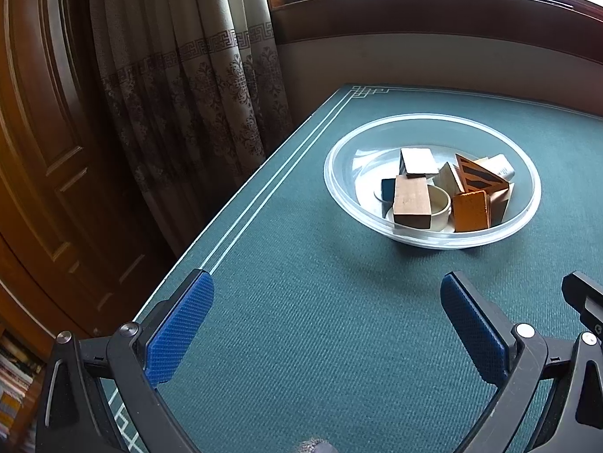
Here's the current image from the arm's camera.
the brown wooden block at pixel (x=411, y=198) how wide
roughly 2.7 centimeters
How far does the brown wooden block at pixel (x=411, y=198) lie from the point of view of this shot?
roughly 19.5 centimeters
